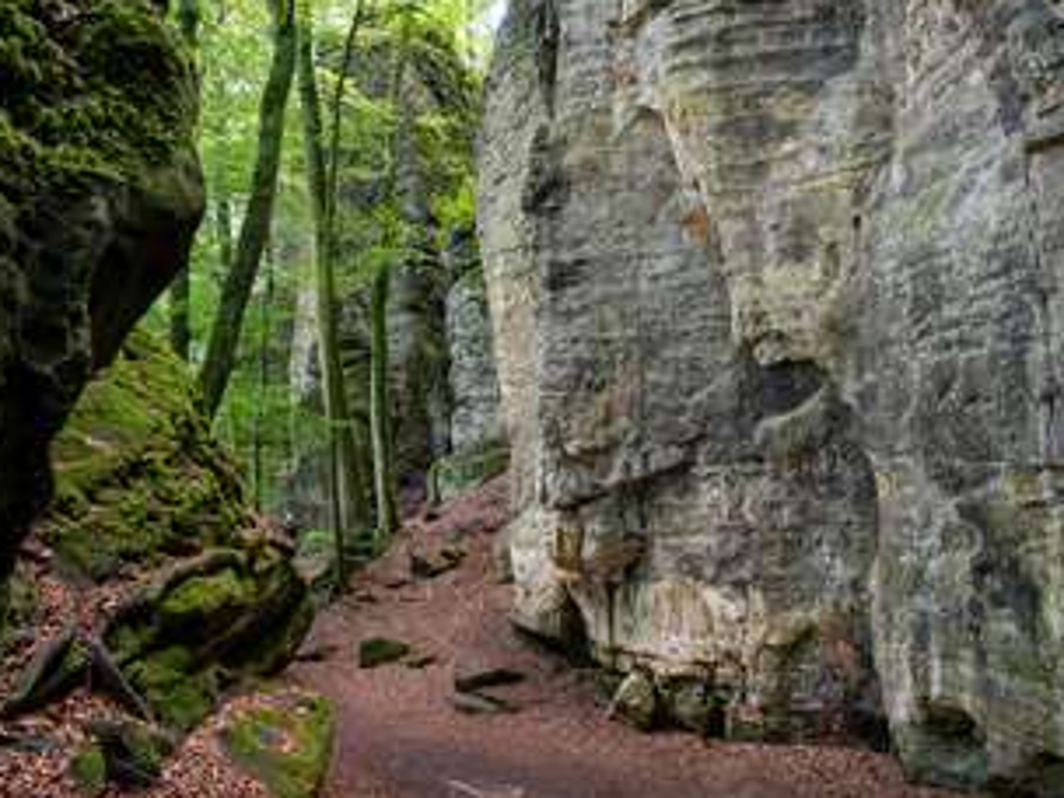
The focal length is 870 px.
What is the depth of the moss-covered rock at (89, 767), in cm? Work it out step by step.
Edge pixels: (89, 743), (89, 797)
Actual span: about 33.7 cm
Span in pixels = 797 - 743 = 54 px
Depth = focal length * actual span / span in pixels = 870 * 33.7 / 54 = 542.9 cm
